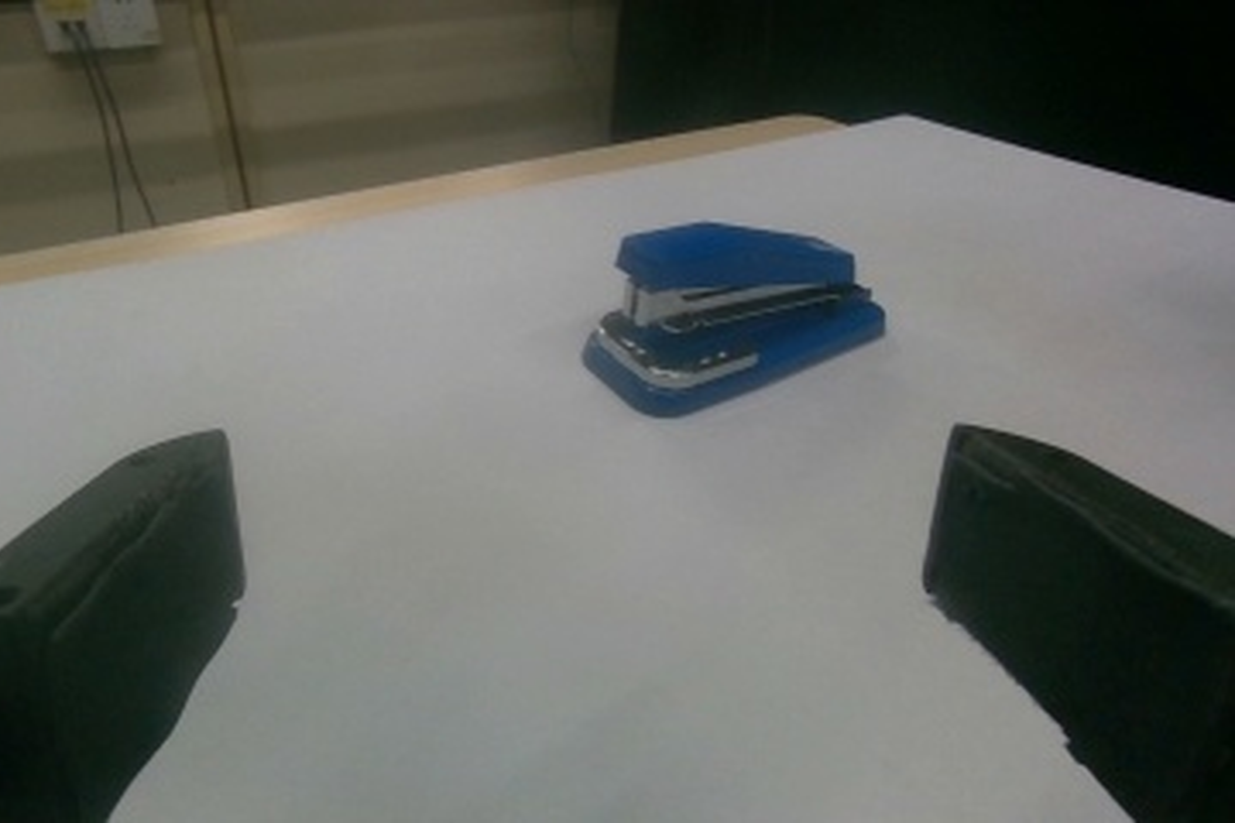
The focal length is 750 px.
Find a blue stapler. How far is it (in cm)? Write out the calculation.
Position in the image: (746, 303)
Edge pixels: (585, 354), (843, 251)
Apparent size = √((843 - 585)² + (354 - 251)²) = 278 px
Real size ≈ 11.8 cm
Depth = focal length · real size / apparent size = 750 · 11.8 / 278 = 31.8 cm
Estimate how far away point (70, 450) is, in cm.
26.1
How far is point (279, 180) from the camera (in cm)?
147.5
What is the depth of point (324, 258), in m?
0.383
